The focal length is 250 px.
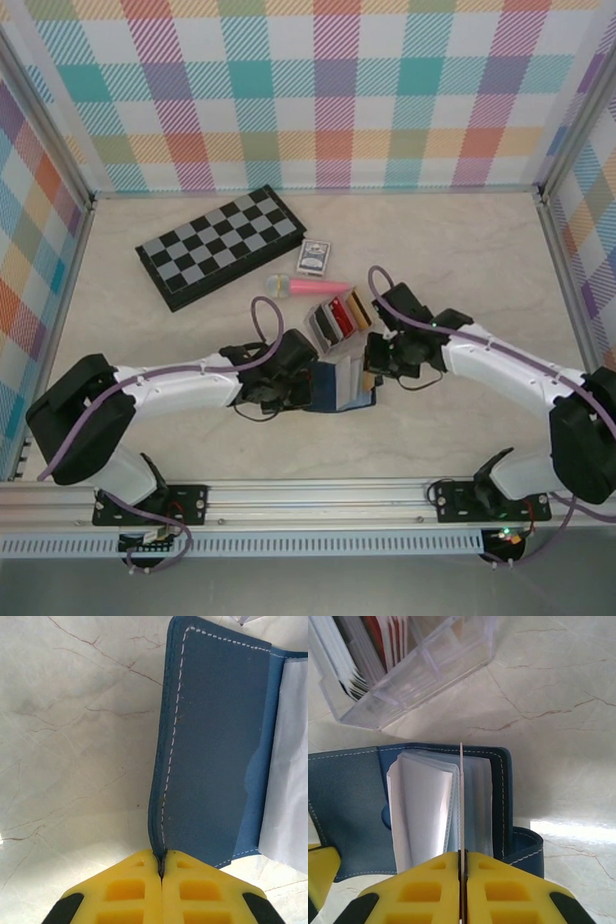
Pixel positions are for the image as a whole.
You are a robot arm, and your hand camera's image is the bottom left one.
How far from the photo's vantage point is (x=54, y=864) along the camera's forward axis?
0.103 meters

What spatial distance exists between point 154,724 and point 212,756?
2.8cm

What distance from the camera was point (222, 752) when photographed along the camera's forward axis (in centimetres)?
10.8

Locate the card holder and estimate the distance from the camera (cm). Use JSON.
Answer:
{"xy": [215, 744], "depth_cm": 10.6}

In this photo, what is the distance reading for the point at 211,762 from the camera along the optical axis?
0.107 metres

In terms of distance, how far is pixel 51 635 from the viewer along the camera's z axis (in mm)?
83

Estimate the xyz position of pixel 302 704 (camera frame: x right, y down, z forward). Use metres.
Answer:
(0.062, -0.027, 0.103)

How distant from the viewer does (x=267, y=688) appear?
11.1cm

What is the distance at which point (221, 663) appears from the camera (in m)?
0.098

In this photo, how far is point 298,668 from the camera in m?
0.103

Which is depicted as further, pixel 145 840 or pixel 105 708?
pixel 145 840

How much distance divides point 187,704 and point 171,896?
67 millimetres

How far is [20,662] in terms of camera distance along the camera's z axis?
0.269 feet

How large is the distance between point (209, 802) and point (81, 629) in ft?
0.273

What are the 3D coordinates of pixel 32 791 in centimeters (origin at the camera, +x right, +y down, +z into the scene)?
(-4.5, 0.8, 9.3)

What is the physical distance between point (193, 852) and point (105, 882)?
0.185 ft
